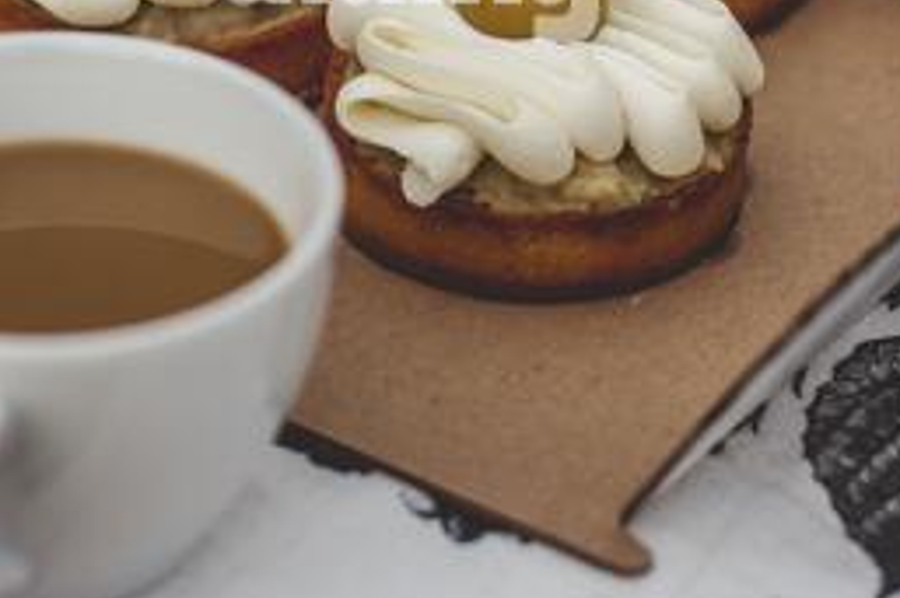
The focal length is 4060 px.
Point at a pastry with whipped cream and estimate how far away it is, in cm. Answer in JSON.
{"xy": [537, 127], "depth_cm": 73.5}
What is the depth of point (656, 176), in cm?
75.1
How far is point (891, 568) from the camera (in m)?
0.694
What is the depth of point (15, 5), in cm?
79.0
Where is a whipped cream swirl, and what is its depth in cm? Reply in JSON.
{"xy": [534, 82], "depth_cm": 73.9}
